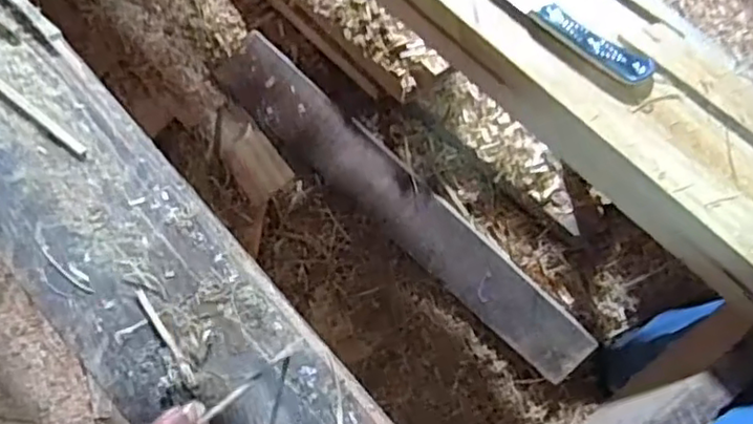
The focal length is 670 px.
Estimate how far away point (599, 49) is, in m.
0.489
